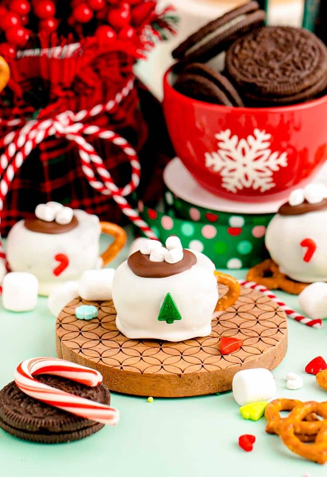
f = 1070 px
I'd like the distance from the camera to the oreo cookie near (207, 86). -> ~49.3 cm.
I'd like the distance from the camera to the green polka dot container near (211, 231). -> ~51.4 cm.
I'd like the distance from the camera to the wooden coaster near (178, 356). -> ~42.4 cm.
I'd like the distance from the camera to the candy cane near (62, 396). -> ~39.3 cm.
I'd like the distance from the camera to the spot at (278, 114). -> ~48.8 cm.
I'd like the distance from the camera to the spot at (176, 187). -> ~54.1 cm.
